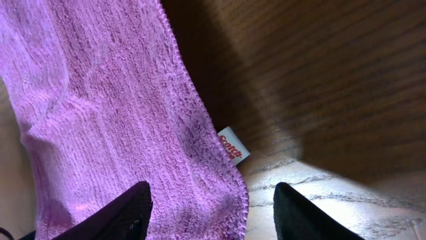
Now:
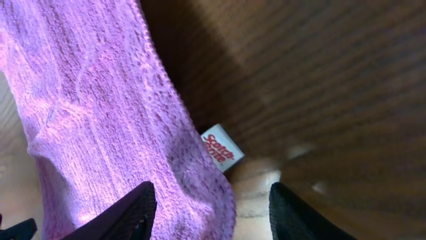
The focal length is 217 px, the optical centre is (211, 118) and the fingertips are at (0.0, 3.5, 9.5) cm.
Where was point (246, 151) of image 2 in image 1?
[252, 151]
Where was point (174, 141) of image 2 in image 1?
[195, 141]
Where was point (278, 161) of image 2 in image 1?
[279, 160]
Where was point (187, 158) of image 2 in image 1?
[206, 156]
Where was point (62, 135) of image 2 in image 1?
[62, 126]
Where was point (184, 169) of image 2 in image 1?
[202, 165]
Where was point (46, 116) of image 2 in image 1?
[44, 107]
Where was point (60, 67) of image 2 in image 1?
[69, 62]
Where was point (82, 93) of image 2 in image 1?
[93, 89]
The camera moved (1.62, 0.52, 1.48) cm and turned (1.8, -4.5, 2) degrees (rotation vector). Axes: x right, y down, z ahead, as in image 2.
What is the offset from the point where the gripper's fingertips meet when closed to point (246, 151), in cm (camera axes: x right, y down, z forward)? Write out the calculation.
Same point in image 1: (252, 151)
Lens distortion: small
Without the rotation = (252, 151) rotated by (-1.8, 4.5, -2) degrees = (272, 157)
Parallax in x = 272 - 246 = 26 px
Pixels from centre = 272 - 211 = 61 px
Depth = (focal length * move right - pixels from centre * move ahead) / parallax = (217 * 1.62 - 61 * 1.48) / 26 = (351.54 - 90.28) / 26 = 261.26 / 26 = 10.0 cm
Right of the camera = (x - centre x) * depth / focal length = (246 - 211) * 10.0 / 217 = 1.6 cm
Down from the camera = (y - centre y) * depth / focal length = (151 - 118) * 10.0 / 217 = 1.5 cm
Offset = (right, down, depth) - fingertips = (1.6, 1.5, 10.0) - (0.0, 3.5, 9.5) = (1.6, -2.0, 0.5) cm
Between the fingers? maybe
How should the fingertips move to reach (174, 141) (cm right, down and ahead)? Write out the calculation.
Same point in image 1: (195, 141)
Lens distortion: small
Without the rotation = (195, 141) rotated by (-1.8, 4.5, -2) degrees = (213, 148)
Parallax in x = 213 - 174 = 39 px
Pixels from centre = 213 - 211 = 2 px
Depth = (focal length * move right - pixels from centre * move ahead) / parallax = (217 * 1.62 - 2 * 1.48) / 39 = (351.54 - 2.96) / 39 = 348.58 / 39 = 8.9 cm
Right of the camera = (x - centre x) * depth / focal length = (174 - 211) * 8.9 / 217 = -1.5 cm
Down from the camera = (y - centre y) * depth / focal length = (141 - 118) * 8.9 / 217 = 0.9 cm
Offset = (right, down, depth) - fingertips = (-1.5, 0.9, 8.9) - (0.0, 3.5, 9.5) = (-1.5, -2.6, -0.6) cm
Between the fingers? no
